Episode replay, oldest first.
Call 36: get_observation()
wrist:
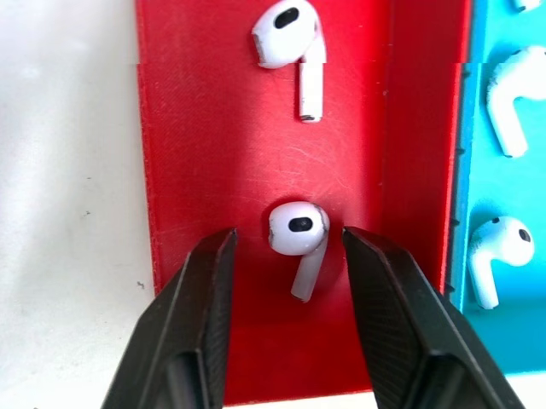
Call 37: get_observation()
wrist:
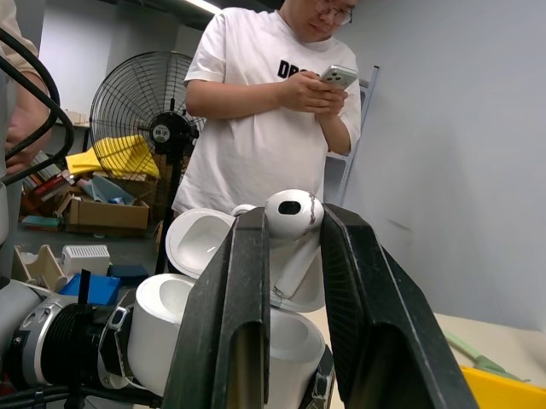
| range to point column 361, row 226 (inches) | 3 |
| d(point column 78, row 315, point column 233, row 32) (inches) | 34 |
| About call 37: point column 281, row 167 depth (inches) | 36 |
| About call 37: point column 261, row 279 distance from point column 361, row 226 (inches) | 1 |
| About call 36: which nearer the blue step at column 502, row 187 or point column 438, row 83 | point column 438, row 83 |
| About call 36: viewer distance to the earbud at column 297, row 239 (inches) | 4 |
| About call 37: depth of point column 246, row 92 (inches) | 34 |
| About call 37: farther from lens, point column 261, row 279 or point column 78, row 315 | point column 78, row 315 |
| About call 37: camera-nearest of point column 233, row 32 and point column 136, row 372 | point column 136, row 372 |
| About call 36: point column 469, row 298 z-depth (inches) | 5 |
